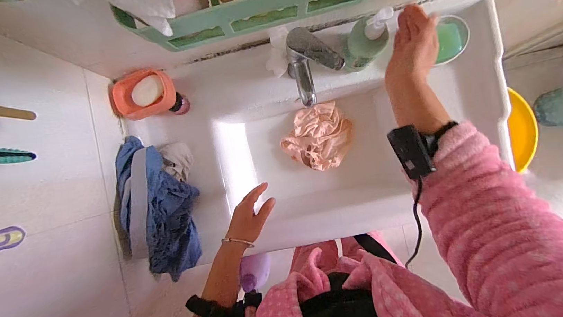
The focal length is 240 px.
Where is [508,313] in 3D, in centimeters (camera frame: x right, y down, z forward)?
(19.6, 13.4, 20.6)

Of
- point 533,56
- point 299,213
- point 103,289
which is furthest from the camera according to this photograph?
point 533,56

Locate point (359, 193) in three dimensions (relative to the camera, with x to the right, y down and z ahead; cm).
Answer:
(20.5, 9.0, 62.2)

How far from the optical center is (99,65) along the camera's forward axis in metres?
0.496

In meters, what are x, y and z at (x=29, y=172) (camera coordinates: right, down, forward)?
(-0.387, 0.022, 0.366)

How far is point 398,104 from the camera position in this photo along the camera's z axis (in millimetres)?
365

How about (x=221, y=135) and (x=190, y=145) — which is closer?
(x=190, y=145)

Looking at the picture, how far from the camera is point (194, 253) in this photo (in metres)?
0.567

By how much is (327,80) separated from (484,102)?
0.340 m

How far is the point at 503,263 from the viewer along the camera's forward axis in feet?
0.732

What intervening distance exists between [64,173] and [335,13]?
595 mm

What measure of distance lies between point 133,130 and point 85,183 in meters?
0.158

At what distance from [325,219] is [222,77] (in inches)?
17.15

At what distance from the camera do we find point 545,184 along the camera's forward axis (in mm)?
1211

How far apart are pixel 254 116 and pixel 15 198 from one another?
436mm

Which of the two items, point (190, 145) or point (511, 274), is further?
point (190, 145)

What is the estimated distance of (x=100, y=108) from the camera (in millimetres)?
494

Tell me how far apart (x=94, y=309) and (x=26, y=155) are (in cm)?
30.0

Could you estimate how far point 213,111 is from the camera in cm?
57.7

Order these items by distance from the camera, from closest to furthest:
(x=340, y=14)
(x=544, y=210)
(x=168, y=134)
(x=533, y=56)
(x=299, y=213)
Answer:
(x=544, y=210), (x=340, y=14), (x=168, y=134), (x=299, y=213), (x=533, y=56)

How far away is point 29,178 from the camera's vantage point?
0.364m

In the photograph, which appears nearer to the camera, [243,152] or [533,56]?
[243,152]

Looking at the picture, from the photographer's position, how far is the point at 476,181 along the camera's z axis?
0.280 metres
